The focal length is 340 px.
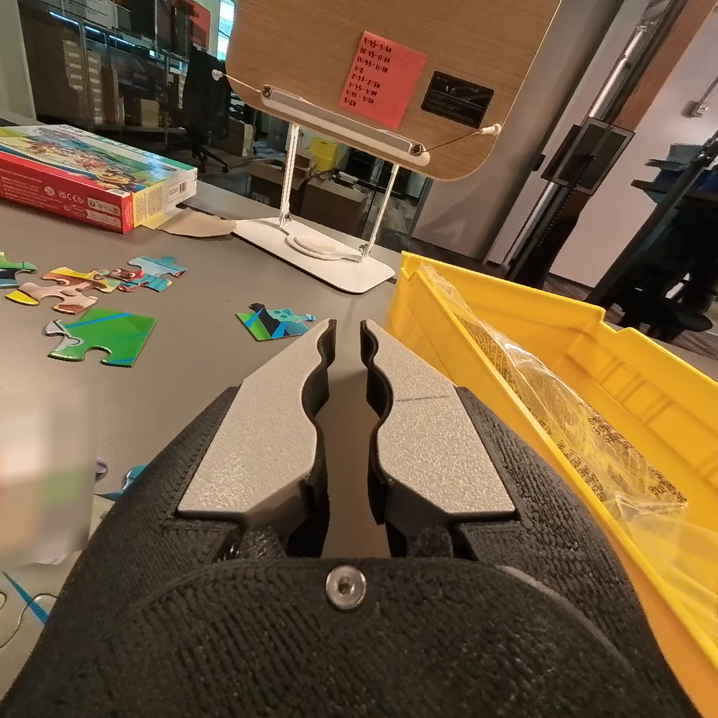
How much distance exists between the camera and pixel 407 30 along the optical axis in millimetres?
367

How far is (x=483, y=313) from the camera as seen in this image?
0.290 meters

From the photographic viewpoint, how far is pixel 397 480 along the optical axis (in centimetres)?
7.1

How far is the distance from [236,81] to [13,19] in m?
3.593

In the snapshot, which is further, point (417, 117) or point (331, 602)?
point (417, 117)

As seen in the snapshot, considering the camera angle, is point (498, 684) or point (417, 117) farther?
point (417, 117)

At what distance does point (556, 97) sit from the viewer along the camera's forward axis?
3244 millimetres

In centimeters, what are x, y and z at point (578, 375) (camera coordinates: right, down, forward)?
(20.6, 1.5, 32.4)

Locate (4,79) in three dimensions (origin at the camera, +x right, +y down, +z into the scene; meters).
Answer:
(-2.588, -2.044, 2.342)

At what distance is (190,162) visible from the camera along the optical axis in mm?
3430

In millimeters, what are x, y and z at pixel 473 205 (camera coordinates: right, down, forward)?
(1278, -1722, 3780)

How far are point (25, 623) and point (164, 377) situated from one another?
0.424 feet

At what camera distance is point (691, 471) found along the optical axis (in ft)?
0.785

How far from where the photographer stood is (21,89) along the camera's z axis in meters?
2.450

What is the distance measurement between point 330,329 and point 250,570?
8.6 cm

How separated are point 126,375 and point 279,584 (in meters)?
0.205

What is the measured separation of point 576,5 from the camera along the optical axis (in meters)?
2.906

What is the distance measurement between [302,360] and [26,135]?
0.523 m

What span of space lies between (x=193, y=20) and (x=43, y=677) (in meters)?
5.744

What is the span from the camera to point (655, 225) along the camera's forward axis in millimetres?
613
